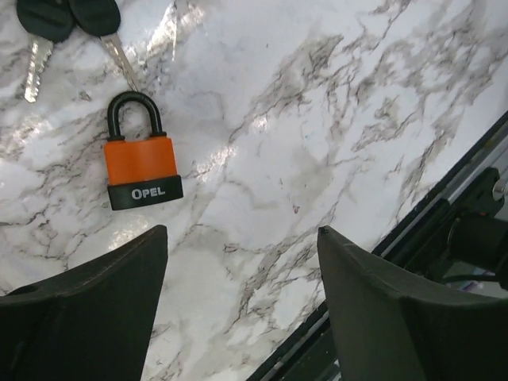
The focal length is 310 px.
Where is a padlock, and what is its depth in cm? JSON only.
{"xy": [145, 178], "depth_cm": 19.7}
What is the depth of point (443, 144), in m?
0.358
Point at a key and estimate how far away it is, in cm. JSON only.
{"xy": [46, 19], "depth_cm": 17.0}
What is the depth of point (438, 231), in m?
0.376
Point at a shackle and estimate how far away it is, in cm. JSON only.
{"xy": [125, 97], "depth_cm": 19.6}
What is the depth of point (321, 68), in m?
0.263
